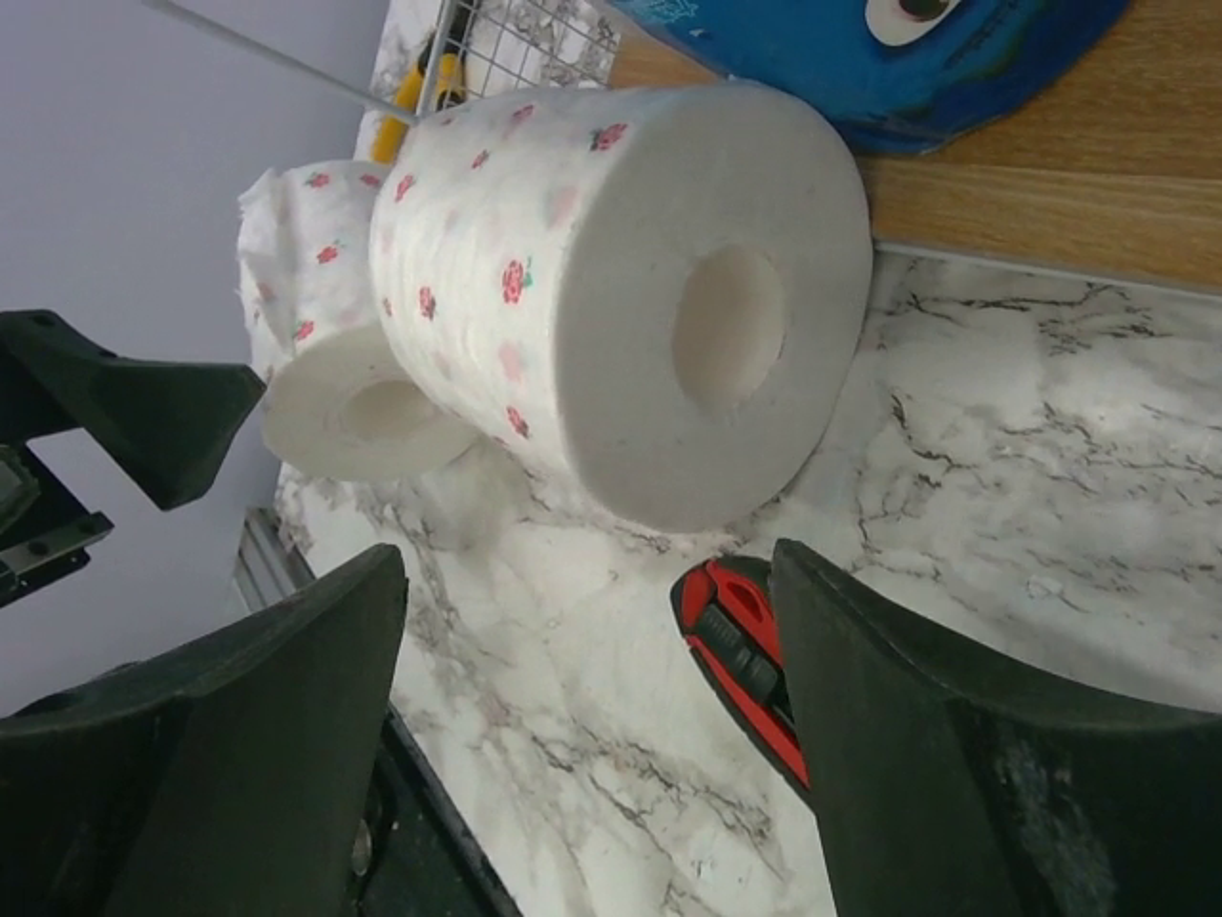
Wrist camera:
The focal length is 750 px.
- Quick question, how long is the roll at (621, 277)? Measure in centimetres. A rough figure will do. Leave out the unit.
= 15
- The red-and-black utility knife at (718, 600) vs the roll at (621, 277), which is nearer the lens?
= roll
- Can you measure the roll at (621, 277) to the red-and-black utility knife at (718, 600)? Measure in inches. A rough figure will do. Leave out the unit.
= 4
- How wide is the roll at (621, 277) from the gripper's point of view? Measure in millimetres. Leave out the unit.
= 101
